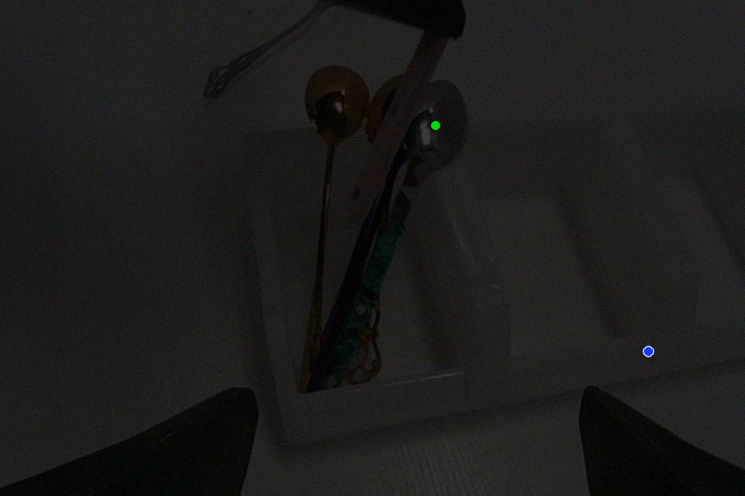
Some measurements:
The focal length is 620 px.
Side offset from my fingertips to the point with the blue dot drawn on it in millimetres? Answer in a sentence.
I'd say 132 millimeters right.
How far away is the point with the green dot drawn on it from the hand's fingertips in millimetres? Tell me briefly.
266 millimeters from the fingertips.
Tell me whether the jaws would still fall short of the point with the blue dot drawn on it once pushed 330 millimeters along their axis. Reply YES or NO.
NO
